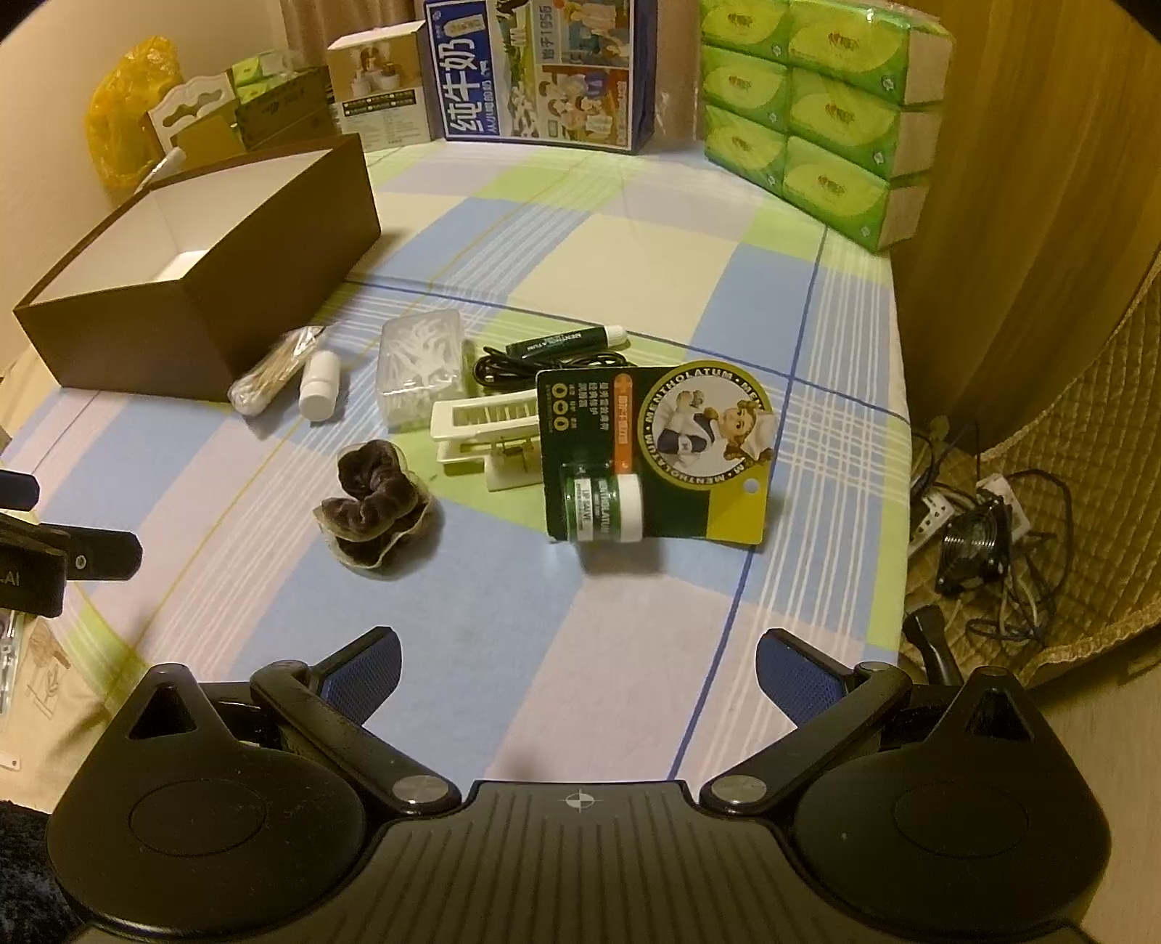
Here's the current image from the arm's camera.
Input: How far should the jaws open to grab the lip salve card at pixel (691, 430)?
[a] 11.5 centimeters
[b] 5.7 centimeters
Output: [a] 11.5 centimeters
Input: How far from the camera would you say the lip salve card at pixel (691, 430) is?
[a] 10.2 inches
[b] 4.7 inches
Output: [a] 10.2 inches
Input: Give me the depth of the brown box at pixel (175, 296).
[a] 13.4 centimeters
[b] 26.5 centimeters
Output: [b] 26.5 centimeters
